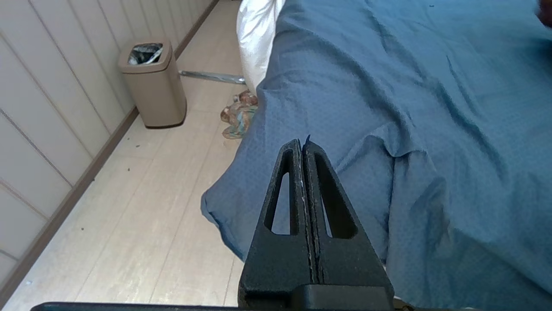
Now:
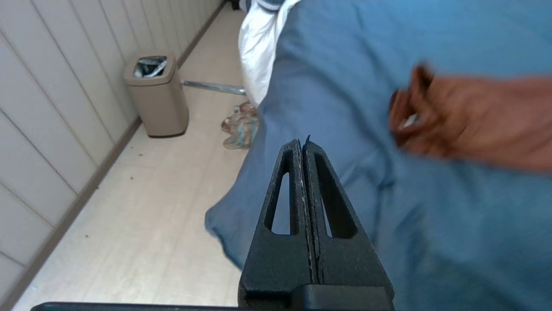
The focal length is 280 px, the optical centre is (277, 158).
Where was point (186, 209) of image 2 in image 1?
[185, 200]
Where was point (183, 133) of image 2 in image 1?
[181, 123]
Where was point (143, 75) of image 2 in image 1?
[138, 63]
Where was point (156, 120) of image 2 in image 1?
[153, 110]
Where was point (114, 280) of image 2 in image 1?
[112, 273]
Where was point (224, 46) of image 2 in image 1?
[223, 36]
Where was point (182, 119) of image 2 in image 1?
[180, 109]
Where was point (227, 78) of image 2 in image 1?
[226, 68]
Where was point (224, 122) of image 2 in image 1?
[223, 112]
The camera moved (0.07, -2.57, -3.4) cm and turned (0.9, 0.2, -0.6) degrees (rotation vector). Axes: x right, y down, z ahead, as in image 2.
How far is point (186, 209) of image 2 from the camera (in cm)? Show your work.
Match in image 1: (185, 200)
Lens distortion: small
Without the rotation = (185, 200) rotated by (-0.9, -0.2, 0.6) degrees = (183, 204)
Shift in y = 204 − 209 = -5 px, too small to triangulate
Depth ≈ 103.9 cm
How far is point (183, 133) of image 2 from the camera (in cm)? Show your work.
Match in image 1: (181, 123)
Lens distortion: small
Without the rotation = (181, 123) rotated by (-0.9, -0.2, 0.6) degrees = (180, 126)
Shift in y = 126 − 133 = -7 px, too small to triangulate
Depth ≈ 129.5 cm
